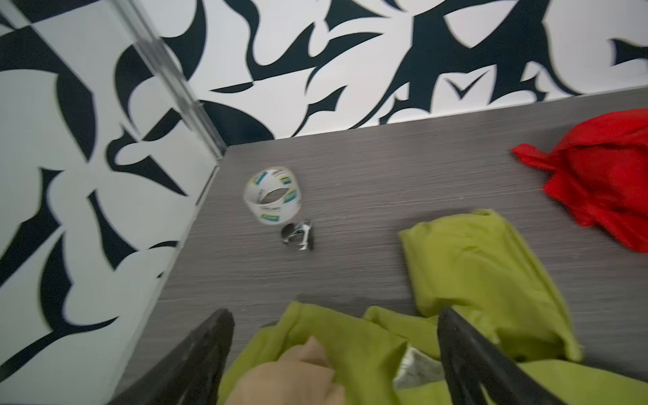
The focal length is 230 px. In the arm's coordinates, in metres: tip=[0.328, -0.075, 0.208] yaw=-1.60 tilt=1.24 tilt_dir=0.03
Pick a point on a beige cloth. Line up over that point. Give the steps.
Beige cloth: at (293, 380)
Where the gripper would land: (358, 380)
Gap right in the picture ≈ -0.044 m
Gap up in the picture ≈ -0.005 m
Picture right, in the arm's axes = (cos(yaw), sin(yaw)) = (cos(-1.60), sin(-1.60)) = (-0.029, -1.000)
Picture up, in the arm's axes = (-sin(yaw), cos(yaw)) = (1.000, -0.029)
Move = gap right · picture right + gap up · picture up = -0.044 · (-0.029, -1.000) + (-0.005) · (1.000, -0.029) = (-0.004, 0.044) m
Goal = tip + move = (0.328, -0.075) + (-0.004, 0.044) = (0.324, -0.031) m
Length of the move = √((-0.004)² + 0.044²) = 0.044 m
Lined up to begin with (within 0.02 m)? 0.044 ≥ 0.02, so no
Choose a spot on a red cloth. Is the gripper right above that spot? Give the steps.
Red cloth: at (597, 162)
Where the gripper would land: (358, 380)
Gap right in the picture ≈ 0.322 m
Gap up in the picture ≈ 0.193 m
Picture right, in the arm's axes = (cos(yaw), sin(yaw)) = (cos(-1.60), sin(-1.60)) = (-0.029, -1.000)
Picture up, in the arm's axes = (-sin(yaw), cos(yaw)) = (1.000, -0.029)
Move = gap right · picture right + gap up · picture up = 0.322 · (-0.029, -1.000) + 0.193 · (1.000, -0.029) = (0.184, -0.328) m
Goal = tip + move = (0.328, -0.075) + (0.184, -0.328) = (0.512, -0.403) m
Length of the move = √(0.184² + (-0.328)²) = 0.376 m
Lined up (within 0.02 m)? 0.376 ≥ 0.02, so no
